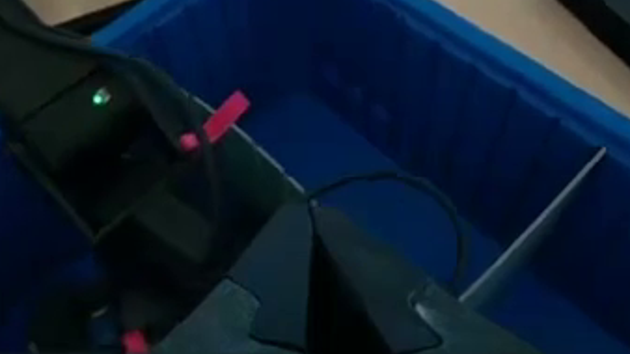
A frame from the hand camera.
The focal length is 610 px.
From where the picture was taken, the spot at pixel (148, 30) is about 18.2 inches away.
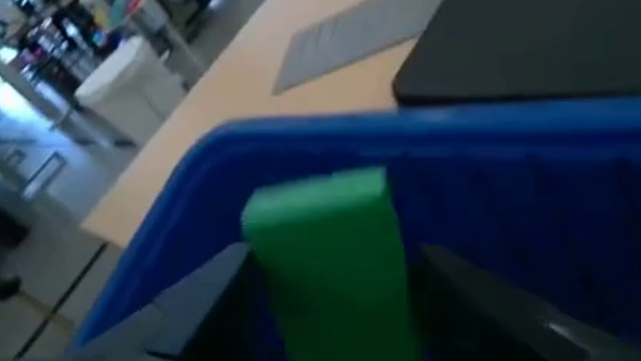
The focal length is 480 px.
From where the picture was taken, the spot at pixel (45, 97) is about 167.3 inches away.
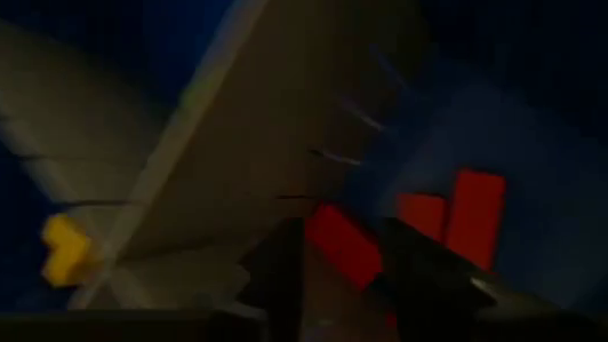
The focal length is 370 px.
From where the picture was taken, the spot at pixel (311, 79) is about 6.7 inches away.
